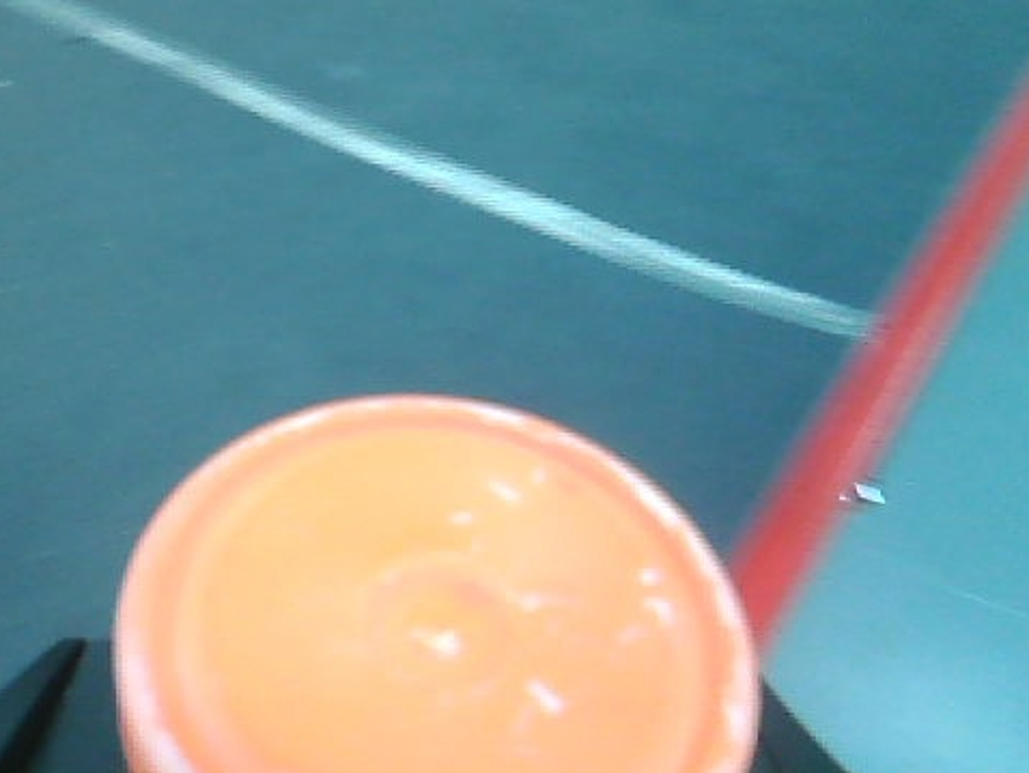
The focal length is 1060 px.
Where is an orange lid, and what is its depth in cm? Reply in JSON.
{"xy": [435, 644], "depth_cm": 8.2}
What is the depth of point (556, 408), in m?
0.581
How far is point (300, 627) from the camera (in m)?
0.083
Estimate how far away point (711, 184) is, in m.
0.728
